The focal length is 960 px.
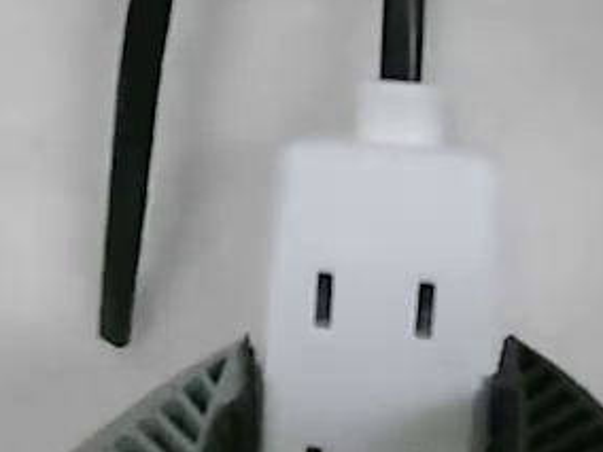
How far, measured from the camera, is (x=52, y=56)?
12.4cm

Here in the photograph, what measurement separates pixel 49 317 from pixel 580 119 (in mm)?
80

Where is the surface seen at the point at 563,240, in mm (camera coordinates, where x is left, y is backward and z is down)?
(-37, -134, 2)

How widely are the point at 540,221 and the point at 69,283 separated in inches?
2.64

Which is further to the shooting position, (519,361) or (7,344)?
(7,344)

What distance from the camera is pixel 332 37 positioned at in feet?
0.41

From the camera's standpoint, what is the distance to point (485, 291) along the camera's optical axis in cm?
11.6

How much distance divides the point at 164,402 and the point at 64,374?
0.04 metres

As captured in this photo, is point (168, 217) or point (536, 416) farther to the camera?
point (168, 217)

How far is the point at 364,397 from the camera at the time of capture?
4.72 inches

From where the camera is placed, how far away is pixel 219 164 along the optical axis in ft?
0.43

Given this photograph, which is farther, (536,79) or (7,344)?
(7,344)

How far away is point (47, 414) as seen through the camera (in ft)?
0.49

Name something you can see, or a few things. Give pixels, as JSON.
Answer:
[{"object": "loose cord", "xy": [156, 13]}, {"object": "white outlet block", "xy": [378, 245]}]

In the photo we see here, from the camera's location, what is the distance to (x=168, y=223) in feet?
0.45

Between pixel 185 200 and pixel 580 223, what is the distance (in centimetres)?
5.5

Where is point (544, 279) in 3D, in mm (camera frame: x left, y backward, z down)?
(-35, -137, 8)

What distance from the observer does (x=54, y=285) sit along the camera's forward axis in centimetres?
13.9
